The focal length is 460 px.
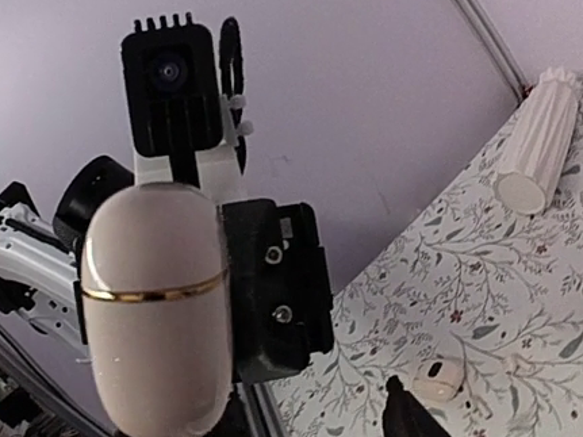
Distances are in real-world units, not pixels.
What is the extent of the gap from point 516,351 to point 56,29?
0.735m

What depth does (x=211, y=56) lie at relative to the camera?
0.164m

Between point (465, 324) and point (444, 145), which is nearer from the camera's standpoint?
point (465, 324)

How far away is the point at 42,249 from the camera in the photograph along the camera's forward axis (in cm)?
34.3

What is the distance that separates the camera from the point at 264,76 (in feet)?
2.273

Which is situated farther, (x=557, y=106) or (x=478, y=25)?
(x=478, y=25)

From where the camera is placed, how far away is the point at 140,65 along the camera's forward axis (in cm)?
15.9

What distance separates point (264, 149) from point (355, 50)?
0.223 metres

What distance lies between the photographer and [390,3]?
71.8 centimetres

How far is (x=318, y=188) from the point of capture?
2.480 ft

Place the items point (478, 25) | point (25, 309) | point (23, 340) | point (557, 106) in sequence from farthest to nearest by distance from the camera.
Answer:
1. point (478, 25)
2. point (23, 340)
3. point (557, 106)
4. point (25, 309)

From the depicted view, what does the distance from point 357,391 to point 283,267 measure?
419 millimetres

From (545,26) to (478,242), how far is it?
387 millimetres

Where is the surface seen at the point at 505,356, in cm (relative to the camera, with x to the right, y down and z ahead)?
(21.3, 14.0, 41.7)

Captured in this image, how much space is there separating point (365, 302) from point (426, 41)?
459 millimetres

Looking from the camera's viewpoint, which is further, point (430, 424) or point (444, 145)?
point (444, 145)

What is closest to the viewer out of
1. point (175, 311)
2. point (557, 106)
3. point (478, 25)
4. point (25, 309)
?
point (175, 311)

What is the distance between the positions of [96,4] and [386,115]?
0.504 metres

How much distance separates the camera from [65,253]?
344mm

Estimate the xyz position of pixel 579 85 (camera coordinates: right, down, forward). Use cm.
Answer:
(44.2, -19.1, 58.9)

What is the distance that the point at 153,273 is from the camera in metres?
0.060

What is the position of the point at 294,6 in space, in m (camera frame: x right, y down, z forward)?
(0.006, -0.335, 0.679)

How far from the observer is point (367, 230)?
795mm
